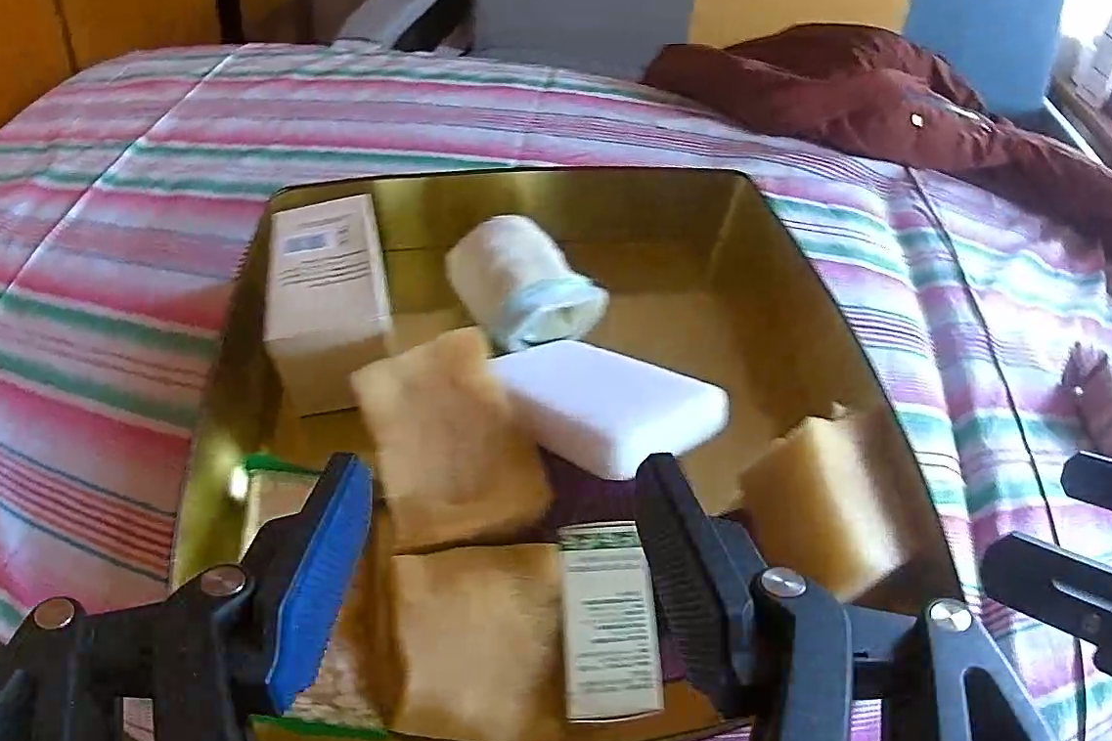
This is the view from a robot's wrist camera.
sensor-to-gold tray at x=784, y=247 distance (millimetres): 289
true width of the white soap bar at x=608, y=409 (millimetres): 81
greater camera distance (the striped bedspread at x=56, y=247, the white soap bar at x=608, y=409): striped bedspread
